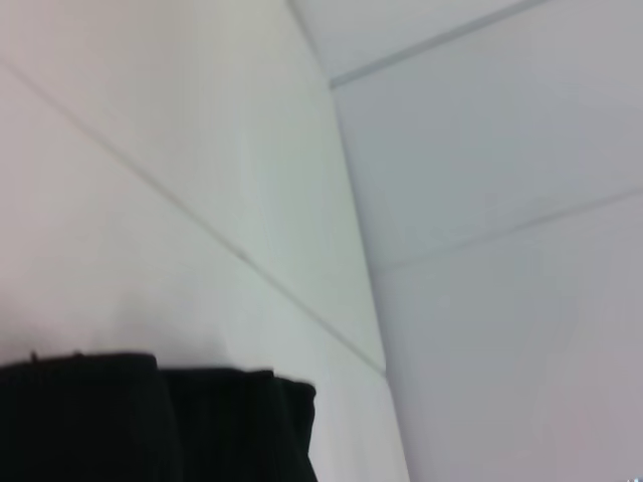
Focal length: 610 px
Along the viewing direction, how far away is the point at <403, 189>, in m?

Estimated at 1.03 metres.

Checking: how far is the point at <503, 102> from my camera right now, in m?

The point at <503, 102> sits about 1.01 metres away.

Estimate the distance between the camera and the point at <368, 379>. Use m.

It's 0.80 metres away.

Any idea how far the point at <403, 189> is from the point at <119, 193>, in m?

Roughly 0.71 metres in a straight line.

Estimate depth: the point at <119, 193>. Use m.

The depth is 0.37 metres.

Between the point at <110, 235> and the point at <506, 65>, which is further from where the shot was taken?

The more distant is the point at <506, 65>.

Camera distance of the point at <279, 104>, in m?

Estimated at 0.77 metres.

